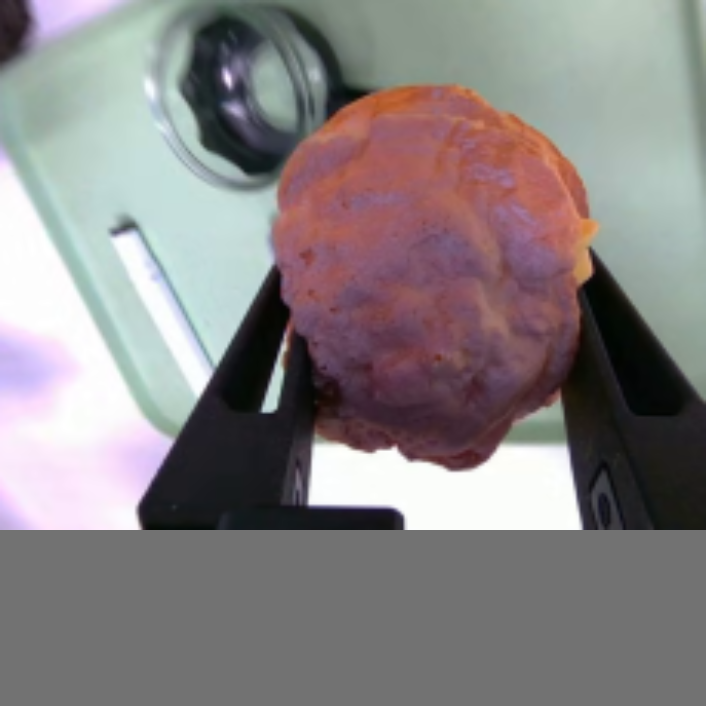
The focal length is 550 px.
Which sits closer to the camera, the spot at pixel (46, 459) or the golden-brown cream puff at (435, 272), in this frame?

The golden-brown cream puff at (435, 272)

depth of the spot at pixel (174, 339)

373 mm

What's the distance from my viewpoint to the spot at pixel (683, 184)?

212 mm

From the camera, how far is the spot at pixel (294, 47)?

212 mm

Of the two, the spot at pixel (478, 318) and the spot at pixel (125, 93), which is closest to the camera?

The spot at pixel (478, 318)

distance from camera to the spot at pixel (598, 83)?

213 mm

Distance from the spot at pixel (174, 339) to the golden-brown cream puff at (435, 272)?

314 mm

